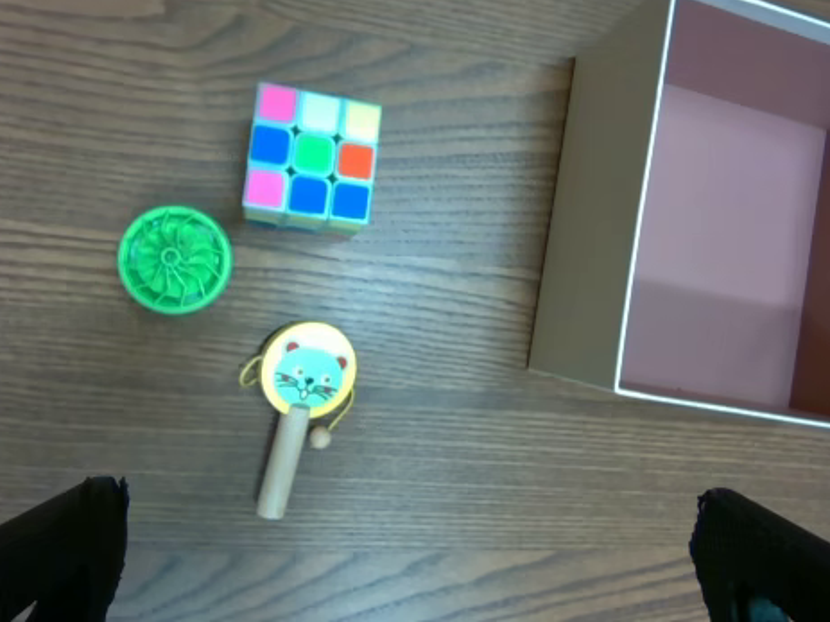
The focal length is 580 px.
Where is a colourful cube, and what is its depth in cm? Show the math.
Pixel: (312, 153)
Edges: (250, 151), (374, 168)
Size in pixels = √((374 - 250)² + (168 - 151)²) = 125 px
Physical size ≈ 5.4 cm
Distance from the camera = focal length · physical size / size in pixels = 580 · 5.4 / 125 = 25.1 cm
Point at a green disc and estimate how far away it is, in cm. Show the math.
Pixel: (172, 244)
Edges: (119, 259), (230, 259)
Size in pixels = 230 - 119 = 111 px
Physical size ≈ 5.0 cm
Distance from the camera = focal length · physical size / size in pixels = 580 · 5.0 / 111 = 26.1 cm
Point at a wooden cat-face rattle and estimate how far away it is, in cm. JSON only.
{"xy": [309, 368], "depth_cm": 29.6}
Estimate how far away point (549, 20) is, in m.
0.344
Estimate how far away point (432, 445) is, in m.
0.327
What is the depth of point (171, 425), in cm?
29.5
